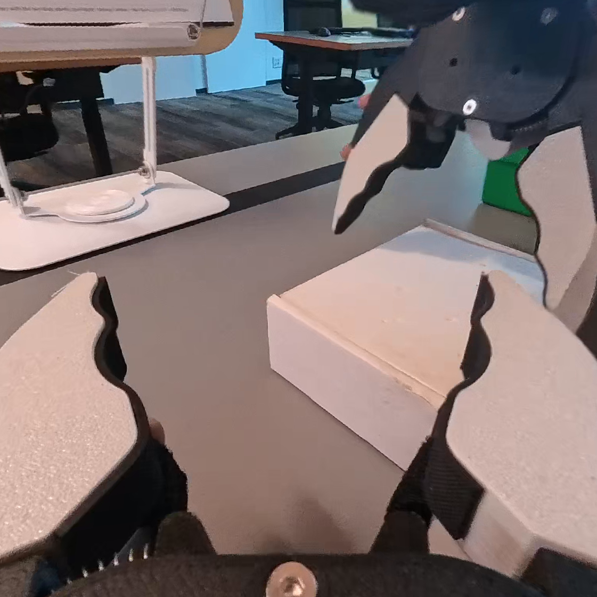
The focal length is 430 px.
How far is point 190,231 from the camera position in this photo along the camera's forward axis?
41.1 cm

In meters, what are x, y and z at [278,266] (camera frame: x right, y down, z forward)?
(-0.017, -0.028, 0.362)

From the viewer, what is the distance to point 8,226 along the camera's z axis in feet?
1.31

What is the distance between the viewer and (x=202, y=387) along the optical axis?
9.67 inches

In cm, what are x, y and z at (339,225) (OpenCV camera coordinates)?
(2.7, -4.8, 28.1)

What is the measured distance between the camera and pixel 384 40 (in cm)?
240.3

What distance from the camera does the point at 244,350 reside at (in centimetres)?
27.3

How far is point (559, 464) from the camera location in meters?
0.07

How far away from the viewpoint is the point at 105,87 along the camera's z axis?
422.8 centimetres

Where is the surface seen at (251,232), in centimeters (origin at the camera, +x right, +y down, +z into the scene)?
(-4.5, -6.3, 41.2)

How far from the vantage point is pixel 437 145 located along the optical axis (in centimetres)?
24.5

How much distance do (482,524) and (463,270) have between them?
21.3 centimetres

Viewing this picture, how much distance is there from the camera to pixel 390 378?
7.21 inches

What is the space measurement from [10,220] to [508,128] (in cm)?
42.8

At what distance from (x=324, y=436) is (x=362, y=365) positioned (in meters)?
0.05
